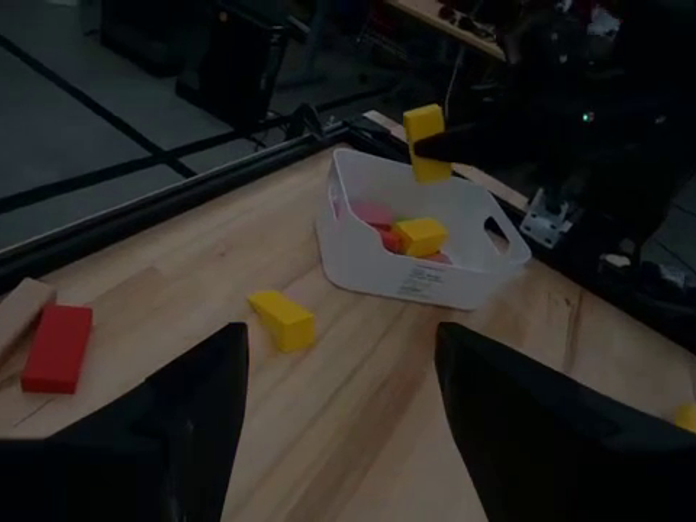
### To pick up the red block @ (58, 347), how wide is it across?
Options: 17 mm | 31 mm
31 mm

### What gripper opening do I need for the yellow block @ (287, 319)?
Options: 17 mm | 32 mm
32 mm

### Tell me the distance from the viewpoint to the yellow block @ (287, 319).
Options: 238 mm | 373 mm | 152 mm
373 mm

### How far away does the red block @ (58, 347) sit from the point where this was shot?
Options: 459 mm | 301 mm | 701 mm
301 mm

### Please give distance of the yellow block @ (287, 319) from the red block @ (58, 347).
Options: 163 mm | 76 mm
163 mm

### Okay, and how long is the yellow block @ (287, 319)?
Options: 95 mm | 58 mm
58 mm

